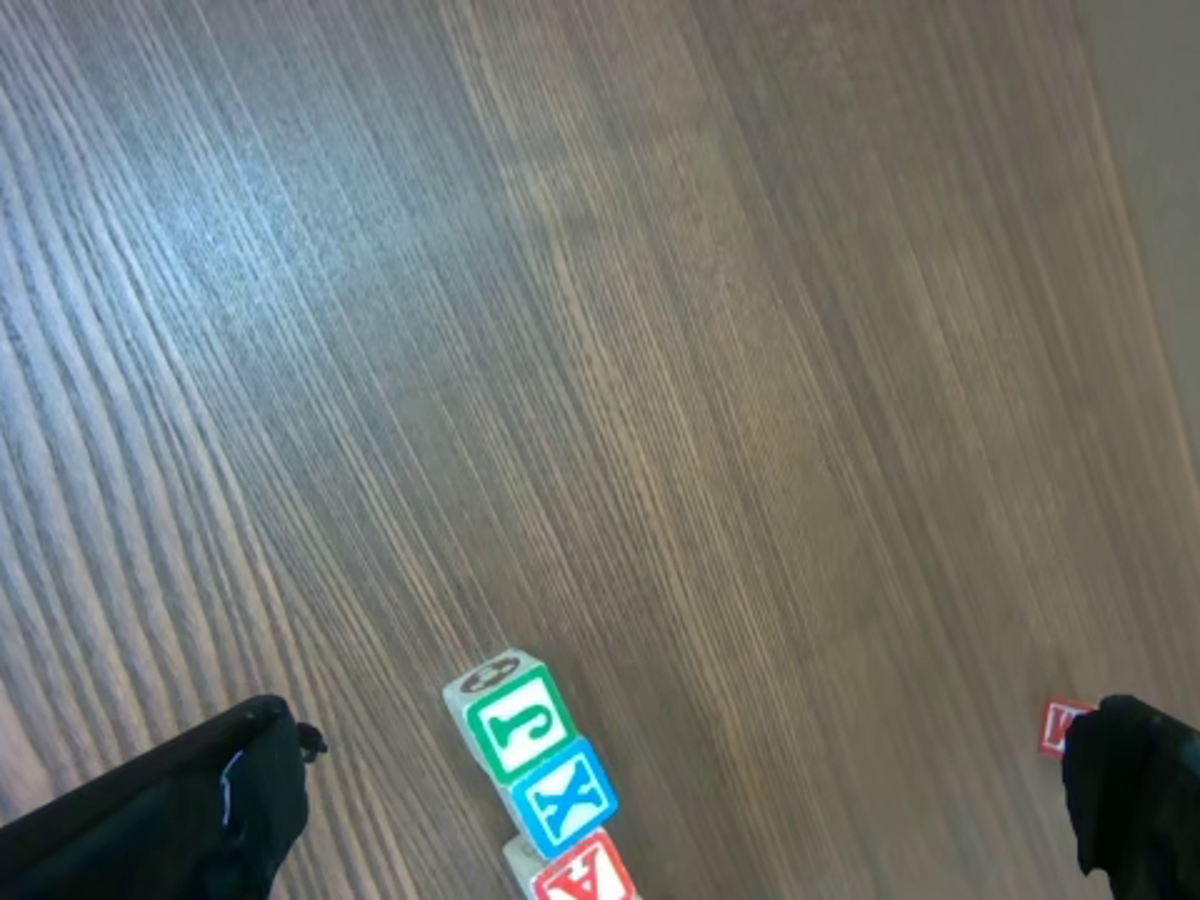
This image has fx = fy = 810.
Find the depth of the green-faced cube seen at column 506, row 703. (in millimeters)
Roughly 258 millimeters from the viewpoint.
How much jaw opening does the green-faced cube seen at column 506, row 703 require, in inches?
1.3 inches or so.
